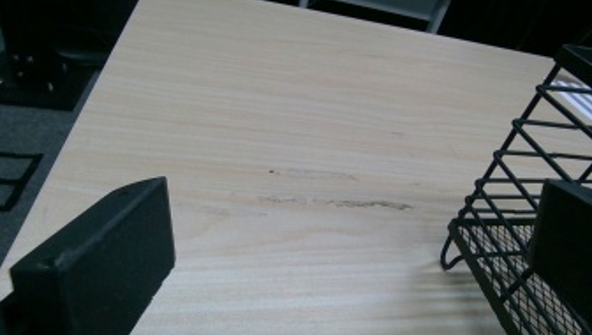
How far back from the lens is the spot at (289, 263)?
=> 19.4 centimeters
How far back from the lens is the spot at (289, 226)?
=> 21.2 centimeters
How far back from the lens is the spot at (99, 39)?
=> 134.2 centimeters
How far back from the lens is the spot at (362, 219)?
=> 22.8 centimeters
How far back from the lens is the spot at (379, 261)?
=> 20.6 centimeters
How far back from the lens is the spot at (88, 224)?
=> 6.6 centimeters
